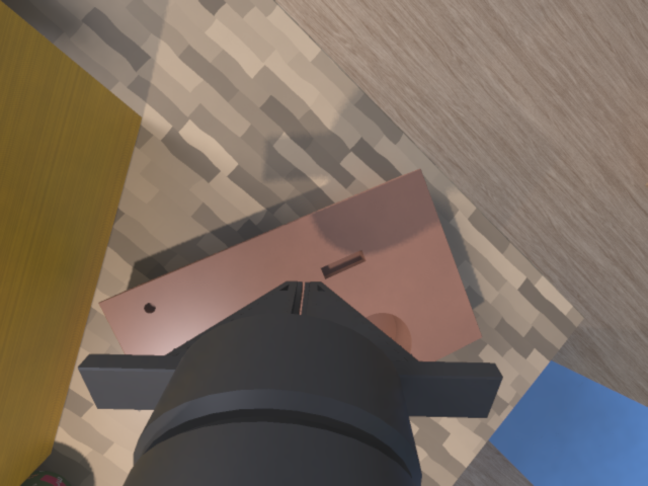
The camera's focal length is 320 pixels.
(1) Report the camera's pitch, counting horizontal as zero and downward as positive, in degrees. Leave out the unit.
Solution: 80
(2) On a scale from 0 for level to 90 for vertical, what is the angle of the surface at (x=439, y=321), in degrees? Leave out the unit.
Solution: 0
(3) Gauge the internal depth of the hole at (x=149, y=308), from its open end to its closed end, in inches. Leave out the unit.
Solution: 0.2
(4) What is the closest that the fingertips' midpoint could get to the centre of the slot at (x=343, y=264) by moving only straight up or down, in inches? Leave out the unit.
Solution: 1.3
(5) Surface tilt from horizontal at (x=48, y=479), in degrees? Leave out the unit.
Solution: 72
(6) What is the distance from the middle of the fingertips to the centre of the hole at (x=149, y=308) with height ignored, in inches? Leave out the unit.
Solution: 3.5
